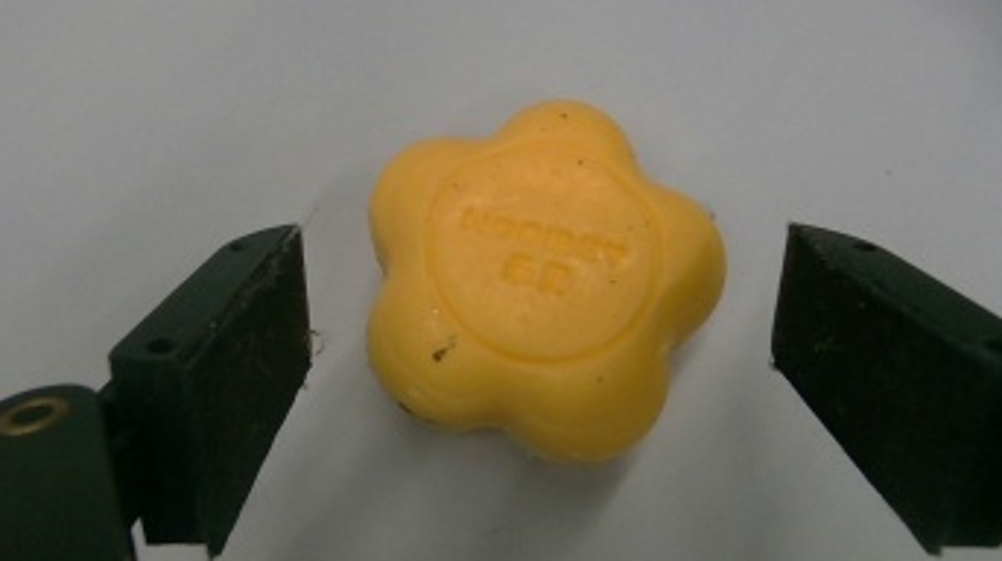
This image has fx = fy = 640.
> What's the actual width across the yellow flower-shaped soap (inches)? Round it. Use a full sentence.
Edge to edge, the yellow flower-shaped soap spans 2 inches.
